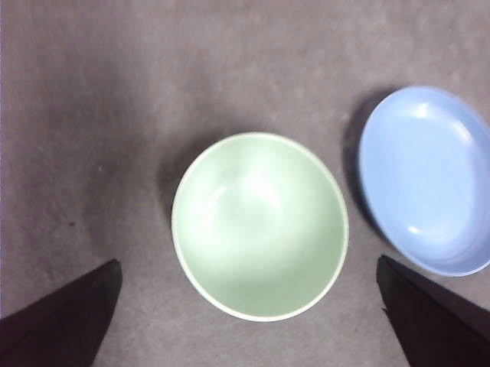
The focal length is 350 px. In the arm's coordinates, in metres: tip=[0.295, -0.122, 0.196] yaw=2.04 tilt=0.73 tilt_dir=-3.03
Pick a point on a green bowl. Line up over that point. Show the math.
Green bowl: pixel (261, 227)
Where the gripper would land: (198, 282)
Error right in the image ≈ 0.060 m
Error up in the image ≈ 0.048 m
Image right, in the arm's axes = (cos(yaw), sin(yaw)) = (cos(2.04), sin(2.04)) = (-0.452, 0.892)
Image up, in the arm's axes = (-sin(yaw), cos(yaw)) = (-0.892, -0.452)
Move = error right · image right + error up · image up = 0.060 · (-0.452, 0.892) + 0.048 · (-0.892, -0.452) = (-0.070, 0.032) m
Target = tip + move = (0.295, -0.122) + (-0.070, 0.032) = (0.225, -0.090) m
Length of the move = √((-0.070)² + 0.032²) = 0.077 m
Lined up to begin with (within 0.02 m)? 0.077 ≥ 0.02, so no
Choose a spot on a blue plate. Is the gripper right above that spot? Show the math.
Blue plate: pixel (424, 149)
Where the gripper would land: (198, 282)
Error right in the image ≈ 0.249 m
Error up in the image ≈ 0.145 m
Image right, in the arm's axes = (cos(yaw), sin(yaw)) = (cos(2.04), sin(2.04)) = (-0.452, 0.892)
Image up, in the arm's axes = (-sin(yaw), cos(yaw)) = (-0.892, -0.452)
Move = error right · image right + error up · image up = 0.249 · (-0.452, 0.892) + 0.145 · (-0.892, -0.452) = (-0.242, 0.157) m
Target = tip + move = (0.295, -0.122) + (-0.242, 0.157) = (0.053, 0.035) m
Length of the move = √((-0.242)² + 0.157²) = 0.288 m
Lined up (within 0.02 m)? 0.288 ≥ 0.02, so no
